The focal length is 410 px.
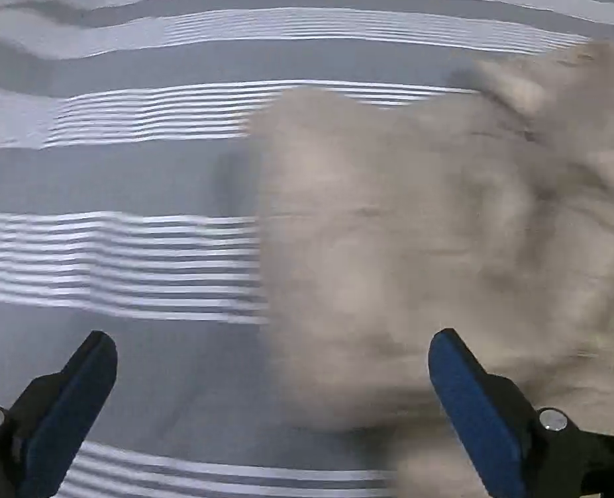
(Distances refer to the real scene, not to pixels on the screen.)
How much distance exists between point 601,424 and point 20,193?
0.419 metres

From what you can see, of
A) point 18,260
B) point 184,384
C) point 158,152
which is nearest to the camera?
point 184,384

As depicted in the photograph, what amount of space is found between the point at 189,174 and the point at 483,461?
0.849ft

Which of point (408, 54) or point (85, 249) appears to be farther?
point (408, 54)

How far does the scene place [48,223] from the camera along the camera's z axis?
258 millimetres

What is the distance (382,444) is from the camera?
0.589 feet

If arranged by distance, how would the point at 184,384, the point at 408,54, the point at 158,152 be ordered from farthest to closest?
the point at 408,54 > the point at 158,152 > the point at 184,384

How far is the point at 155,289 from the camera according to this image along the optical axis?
22.9 centimetres

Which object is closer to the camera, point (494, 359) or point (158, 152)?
point (494, 359)

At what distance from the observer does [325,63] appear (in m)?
0.355

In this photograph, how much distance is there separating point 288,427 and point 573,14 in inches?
26.75

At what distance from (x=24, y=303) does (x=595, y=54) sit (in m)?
0.543

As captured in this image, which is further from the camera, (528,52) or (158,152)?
(528,52)

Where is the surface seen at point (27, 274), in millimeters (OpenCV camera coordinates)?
(-191, 20, 234)

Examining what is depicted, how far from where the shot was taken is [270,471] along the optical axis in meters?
0.172

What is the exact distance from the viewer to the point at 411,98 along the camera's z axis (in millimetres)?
324

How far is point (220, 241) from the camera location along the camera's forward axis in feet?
0.813

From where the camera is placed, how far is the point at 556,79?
32.4 centimetres

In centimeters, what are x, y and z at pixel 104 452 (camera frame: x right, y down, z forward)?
(-10.1, 10.6, 17.3)

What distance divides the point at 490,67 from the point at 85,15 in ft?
1.793

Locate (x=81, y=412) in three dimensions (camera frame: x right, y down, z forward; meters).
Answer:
(-0.051, 0.039, 0.079)

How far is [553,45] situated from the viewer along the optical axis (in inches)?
15.78

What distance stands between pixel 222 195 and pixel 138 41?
0.272 meters
